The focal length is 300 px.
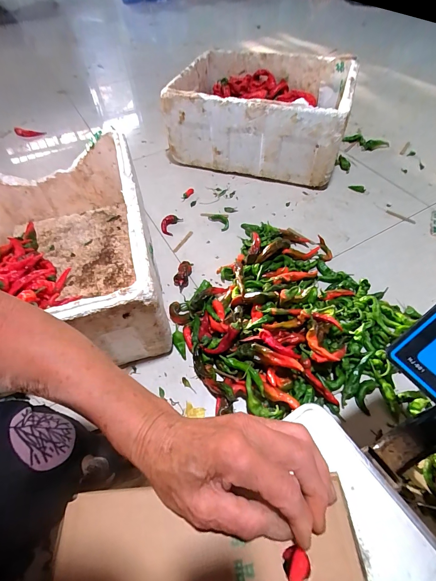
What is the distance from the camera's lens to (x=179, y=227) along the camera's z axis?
0.959 meters

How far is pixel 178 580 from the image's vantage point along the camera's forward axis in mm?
199

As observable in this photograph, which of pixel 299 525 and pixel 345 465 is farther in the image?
pixel 345 465

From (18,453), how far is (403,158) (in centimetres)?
150.5

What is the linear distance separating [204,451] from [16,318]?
0.205 m

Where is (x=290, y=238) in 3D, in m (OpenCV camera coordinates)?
(0.220, -0.158, 0.902)

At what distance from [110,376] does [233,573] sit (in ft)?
0.549

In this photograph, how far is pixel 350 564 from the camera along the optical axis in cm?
20.5

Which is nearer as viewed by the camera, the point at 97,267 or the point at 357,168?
the point at 97,267

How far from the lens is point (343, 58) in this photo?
3.840 feet

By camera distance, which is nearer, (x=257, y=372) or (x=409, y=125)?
(x=257, y=372)

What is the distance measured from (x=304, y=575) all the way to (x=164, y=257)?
76.3cm

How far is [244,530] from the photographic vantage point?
0.643 ft

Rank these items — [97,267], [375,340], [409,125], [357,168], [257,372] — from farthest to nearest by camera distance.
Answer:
1. [409,125]
2. [357,168]
3. [97,267]
4. [375,340]
5. [257,372]

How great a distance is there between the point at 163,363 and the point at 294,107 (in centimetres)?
85.0

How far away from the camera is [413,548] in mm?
430

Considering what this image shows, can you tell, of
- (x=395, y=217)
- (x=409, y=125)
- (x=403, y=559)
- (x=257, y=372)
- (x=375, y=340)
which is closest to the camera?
(x=403, y=559)

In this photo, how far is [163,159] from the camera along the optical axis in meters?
1.203

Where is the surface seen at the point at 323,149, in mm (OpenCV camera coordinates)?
(349, -466, 977)

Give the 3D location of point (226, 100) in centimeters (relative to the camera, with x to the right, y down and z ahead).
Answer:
(2.9, -63.5, 98.9)

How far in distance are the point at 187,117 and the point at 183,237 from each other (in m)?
0.450

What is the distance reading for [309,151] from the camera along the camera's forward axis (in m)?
0.991

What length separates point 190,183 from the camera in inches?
41.88
